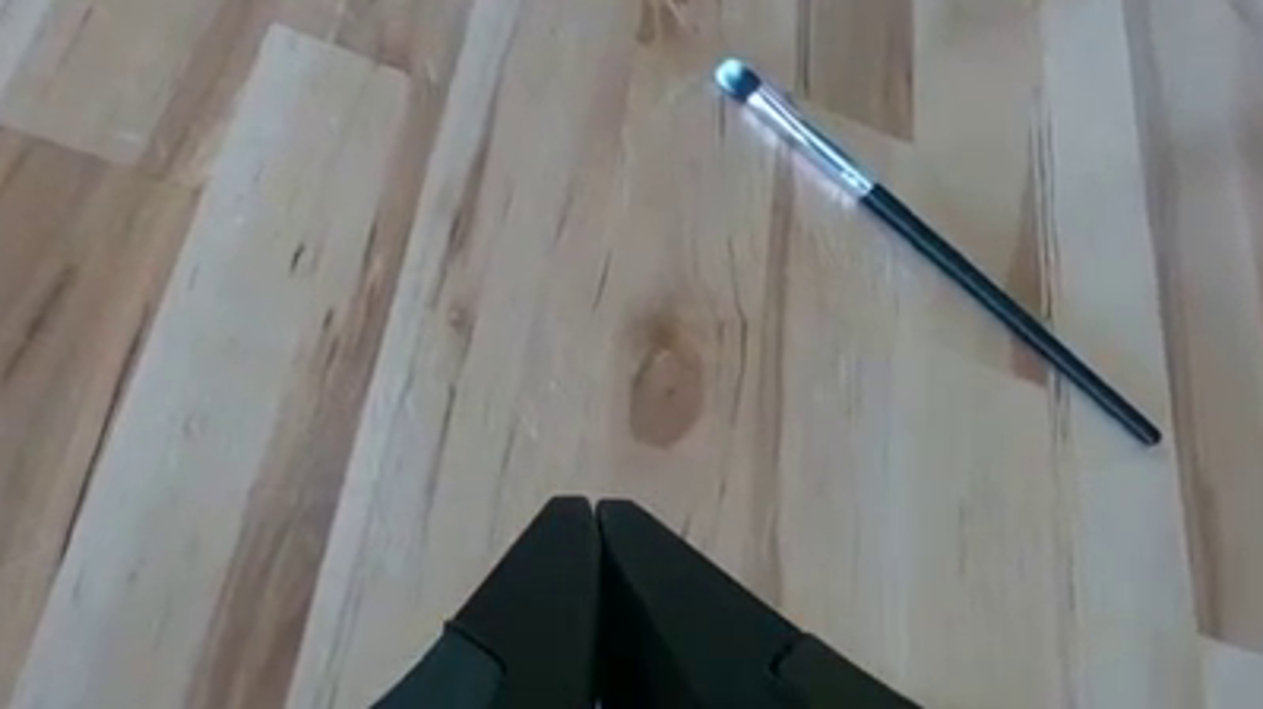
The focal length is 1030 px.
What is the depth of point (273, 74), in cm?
22.8
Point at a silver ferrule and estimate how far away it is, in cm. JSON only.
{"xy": [770, 102], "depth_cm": 27.0}
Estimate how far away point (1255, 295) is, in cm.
31.6
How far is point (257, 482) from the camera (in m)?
0.19
